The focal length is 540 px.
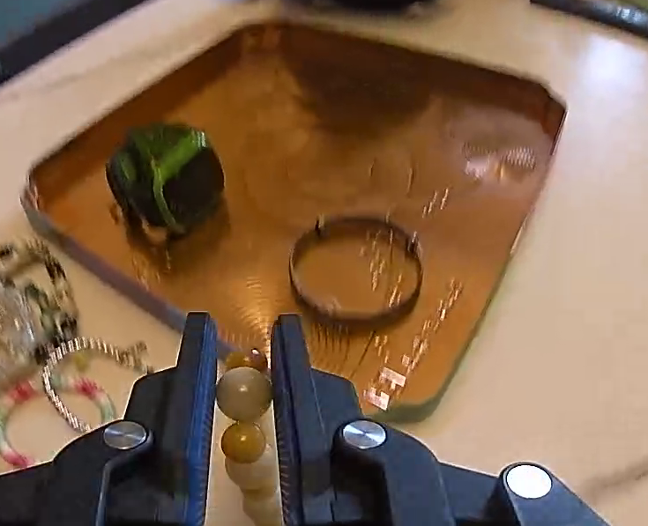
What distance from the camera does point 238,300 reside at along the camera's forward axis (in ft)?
0.80

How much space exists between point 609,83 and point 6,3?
125.5 centimetres

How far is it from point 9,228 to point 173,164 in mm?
119

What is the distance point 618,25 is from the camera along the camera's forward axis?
1.365ft

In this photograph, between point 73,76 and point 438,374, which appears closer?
point 438,374

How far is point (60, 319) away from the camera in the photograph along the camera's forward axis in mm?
227

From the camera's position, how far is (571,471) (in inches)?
7.33

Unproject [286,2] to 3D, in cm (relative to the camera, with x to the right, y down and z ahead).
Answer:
(-3.0, -24.1, 46.2)

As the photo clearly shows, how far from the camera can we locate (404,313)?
237 millimetres

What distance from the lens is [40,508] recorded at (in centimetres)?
6.1

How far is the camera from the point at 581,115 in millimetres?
331

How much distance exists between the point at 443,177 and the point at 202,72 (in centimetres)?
19.6

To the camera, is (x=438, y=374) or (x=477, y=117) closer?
(x=438, y=374)

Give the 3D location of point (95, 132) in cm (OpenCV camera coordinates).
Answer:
(-14.3, -8.0, 31.2)

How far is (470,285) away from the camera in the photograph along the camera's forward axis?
0.804 feet

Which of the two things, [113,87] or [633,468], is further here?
[113,87]
